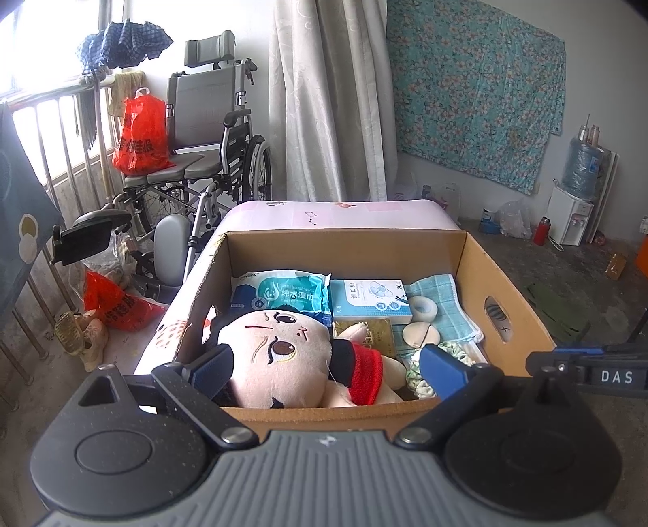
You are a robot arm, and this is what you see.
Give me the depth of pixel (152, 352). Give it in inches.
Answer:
15.5 in
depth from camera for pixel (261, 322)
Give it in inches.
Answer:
11.0 in
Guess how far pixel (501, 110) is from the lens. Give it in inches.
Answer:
55.7 in
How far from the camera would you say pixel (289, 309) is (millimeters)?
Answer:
361 mm
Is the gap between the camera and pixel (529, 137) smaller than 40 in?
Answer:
no
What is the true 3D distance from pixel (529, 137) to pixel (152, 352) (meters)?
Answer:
2.220 m
